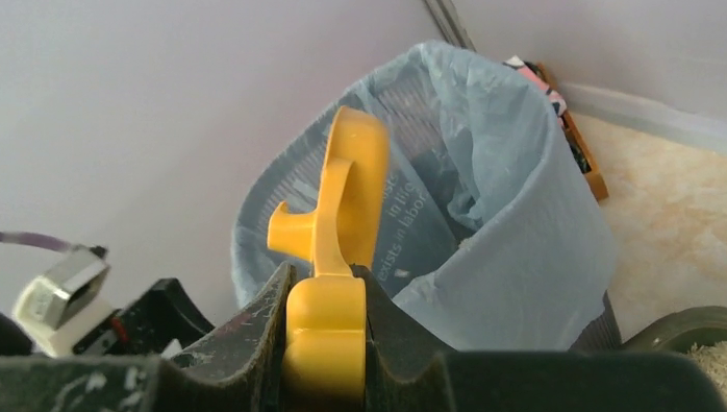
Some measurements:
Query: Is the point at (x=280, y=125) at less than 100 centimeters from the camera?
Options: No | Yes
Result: Yes
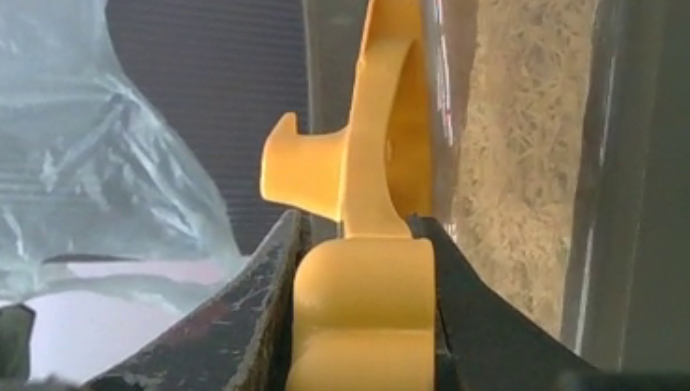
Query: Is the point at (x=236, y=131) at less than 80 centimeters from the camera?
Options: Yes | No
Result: Yes
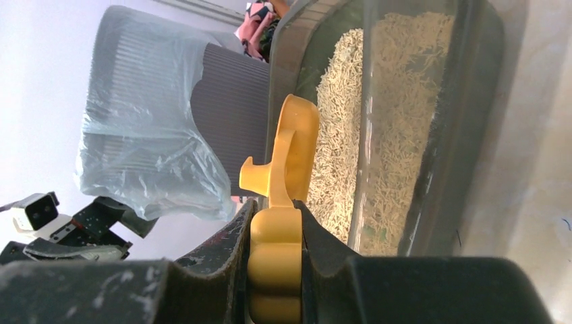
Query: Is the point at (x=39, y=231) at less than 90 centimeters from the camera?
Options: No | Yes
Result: Yes
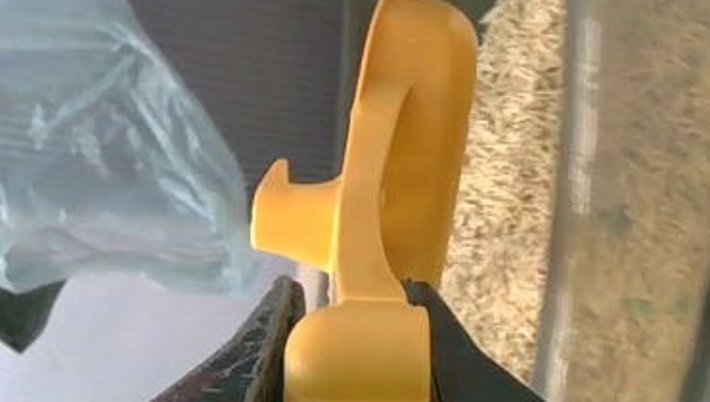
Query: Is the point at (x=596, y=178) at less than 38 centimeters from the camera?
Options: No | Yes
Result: Yes
